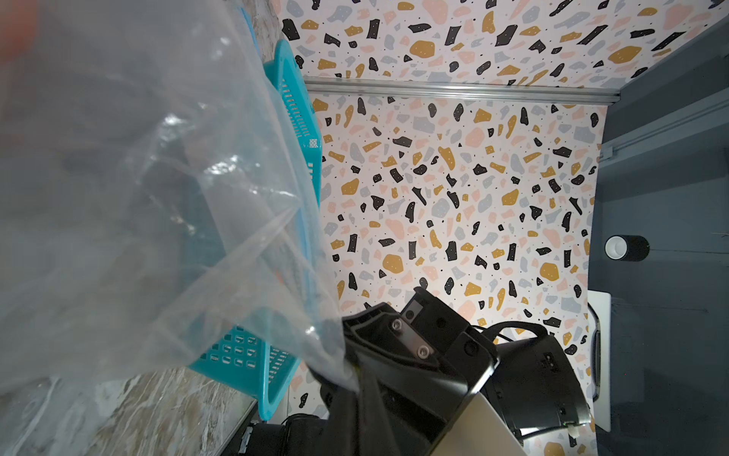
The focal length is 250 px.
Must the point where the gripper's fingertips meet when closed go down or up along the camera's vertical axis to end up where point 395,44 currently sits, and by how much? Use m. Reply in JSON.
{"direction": "up", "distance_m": 0.479}

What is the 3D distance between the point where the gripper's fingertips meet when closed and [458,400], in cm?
6.3

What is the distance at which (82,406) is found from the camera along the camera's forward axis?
0.569ft

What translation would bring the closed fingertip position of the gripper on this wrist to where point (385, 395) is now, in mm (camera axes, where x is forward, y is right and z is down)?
(29, 12, 21)

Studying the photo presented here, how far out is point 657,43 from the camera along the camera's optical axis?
1.865 feet

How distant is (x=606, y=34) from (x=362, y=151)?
0.589 metres

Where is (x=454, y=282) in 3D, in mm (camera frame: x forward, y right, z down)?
(761, 281, 127)

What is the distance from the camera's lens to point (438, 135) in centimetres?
76.0

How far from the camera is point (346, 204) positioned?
0.763 m

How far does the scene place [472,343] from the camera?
0.149 m

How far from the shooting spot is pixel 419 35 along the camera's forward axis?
1.897 ft

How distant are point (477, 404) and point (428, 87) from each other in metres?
0.783

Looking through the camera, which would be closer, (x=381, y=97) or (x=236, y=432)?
(x=236, y=432)

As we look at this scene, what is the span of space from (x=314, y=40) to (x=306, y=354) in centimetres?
70.3

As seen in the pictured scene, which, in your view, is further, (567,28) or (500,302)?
(500,302)

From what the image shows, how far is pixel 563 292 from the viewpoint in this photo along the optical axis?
762 millimetres

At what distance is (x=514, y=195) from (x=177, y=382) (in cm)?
85.9

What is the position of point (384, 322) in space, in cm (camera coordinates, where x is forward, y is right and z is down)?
(15.3, 1.4, 4.8)

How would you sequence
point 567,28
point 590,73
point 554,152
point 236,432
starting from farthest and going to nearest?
1. point 554,152
2. point 590,73
3. point 567,28
4. point 236,432

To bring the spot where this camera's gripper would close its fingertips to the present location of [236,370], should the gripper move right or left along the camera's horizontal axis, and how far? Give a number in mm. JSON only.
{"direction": "left", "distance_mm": 121}

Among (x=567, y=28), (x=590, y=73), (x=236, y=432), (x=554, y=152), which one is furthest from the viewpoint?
(x=554, y=152)

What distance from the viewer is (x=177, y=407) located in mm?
268

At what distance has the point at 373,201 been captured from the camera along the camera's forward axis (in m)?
0.763

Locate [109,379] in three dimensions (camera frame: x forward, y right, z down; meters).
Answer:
(0.190, -0.188, 0.099)

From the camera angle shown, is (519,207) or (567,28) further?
(519,207)

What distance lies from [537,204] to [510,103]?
29.1cm

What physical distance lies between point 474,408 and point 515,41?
730 millimetres
